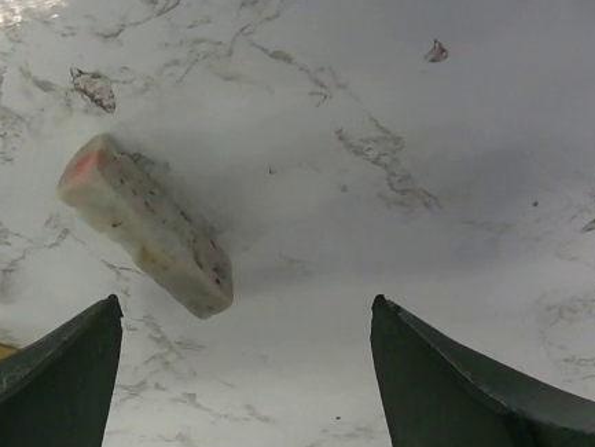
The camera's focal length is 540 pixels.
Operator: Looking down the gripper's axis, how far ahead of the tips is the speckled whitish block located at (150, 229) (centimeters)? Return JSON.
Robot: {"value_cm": 0.7}
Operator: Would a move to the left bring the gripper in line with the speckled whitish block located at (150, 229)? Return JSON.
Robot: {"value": true}
